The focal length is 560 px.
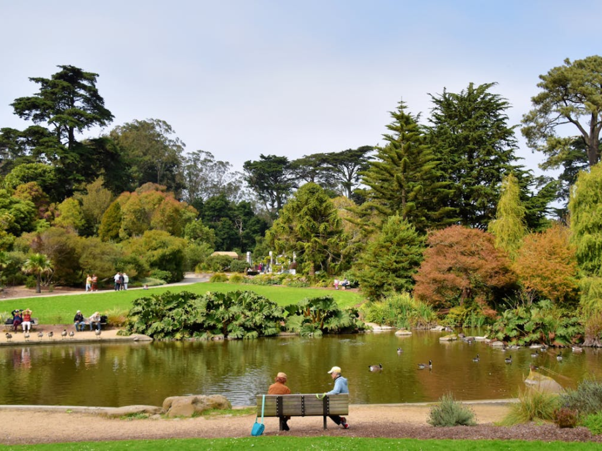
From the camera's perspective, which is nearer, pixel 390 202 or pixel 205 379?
pixel 205 379

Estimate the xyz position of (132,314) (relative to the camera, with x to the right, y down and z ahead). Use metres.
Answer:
(-6.75, 3.58, 22.45)

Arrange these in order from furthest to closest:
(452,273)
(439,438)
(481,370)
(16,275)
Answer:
(16,275) → (452,273) → (481,370) → (439,438)

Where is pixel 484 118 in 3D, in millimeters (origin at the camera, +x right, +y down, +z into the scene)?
(11594, -6778, 34971)

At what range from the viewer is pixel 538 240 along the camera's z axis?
23.1 m

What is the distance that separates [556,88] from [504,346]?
2524 cm

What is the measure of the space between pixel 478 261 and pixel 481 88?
53.7ft

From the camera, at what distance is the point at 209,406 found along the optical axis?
1081cm

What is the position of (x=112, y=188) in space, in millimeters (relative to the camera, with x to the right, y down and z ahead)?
(-20298, -3987, 60432)

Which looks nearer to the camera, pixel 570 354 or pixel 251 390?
pixel 251 390

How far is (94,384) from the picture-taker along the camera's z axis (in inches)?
541

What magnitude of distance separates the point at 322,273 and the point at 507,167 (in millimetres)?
15912

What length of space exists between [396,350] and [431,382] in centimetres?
482

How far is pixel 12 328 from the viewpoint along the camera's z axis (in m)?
22.0

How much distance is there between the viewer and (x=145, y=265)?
39187 millimetres

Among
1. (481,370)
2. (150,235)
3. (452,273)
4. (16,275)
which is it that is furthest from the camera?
(150,235)

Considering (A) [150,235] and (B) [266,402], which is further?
(A) [150,235]

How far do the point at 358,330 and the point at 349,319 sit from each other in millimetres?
906

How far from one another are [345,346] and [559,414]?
1148 cm

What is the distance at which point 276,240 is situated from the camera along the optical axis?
45399mm

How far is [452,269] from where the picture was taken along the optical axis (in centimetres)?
2433

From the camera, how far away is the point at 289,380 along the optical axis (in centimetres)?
1387

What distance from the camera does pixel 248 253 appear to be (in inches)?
2502
